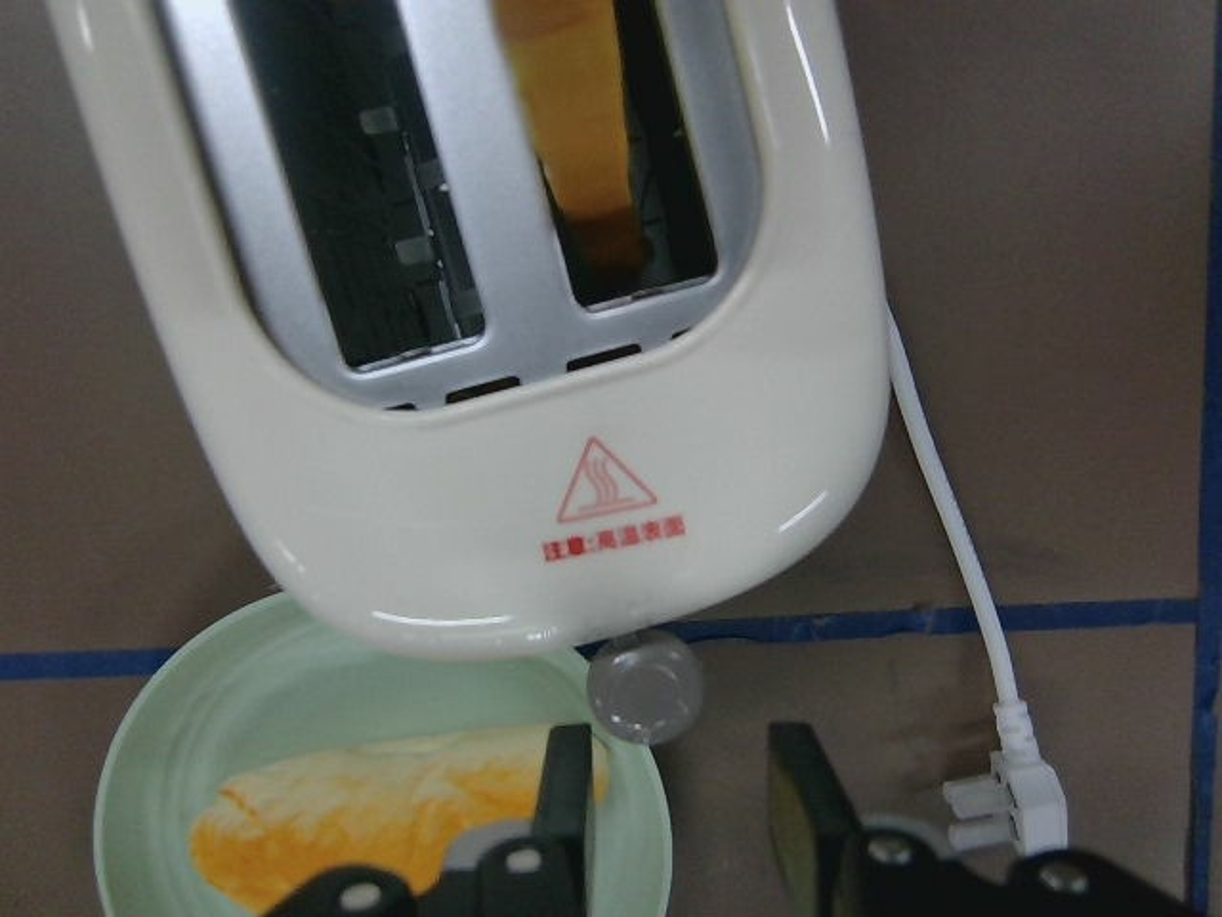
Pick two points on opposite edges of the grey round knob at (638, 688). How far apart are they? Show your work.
Real size ≈ 2.4 cm
Endpoints: (587, 688), (703, 688)
Apparent size = 703 - 587 = 116 px
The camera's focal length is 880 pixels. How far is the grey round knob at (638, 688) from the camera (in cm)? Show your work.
Depth = focal length × real size / apparent size = 880 × 2.4 / 116 = 18.2 cm
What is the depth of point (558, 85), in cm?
11.5
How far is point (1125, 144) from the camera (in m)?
0.304
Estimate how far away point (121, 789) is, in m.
0.304
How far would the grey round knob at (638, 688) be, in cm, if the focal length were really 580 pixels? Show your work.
Depth = focal length × real size / apparent size = 580 × 2.4 / 116 = 12.0 cm
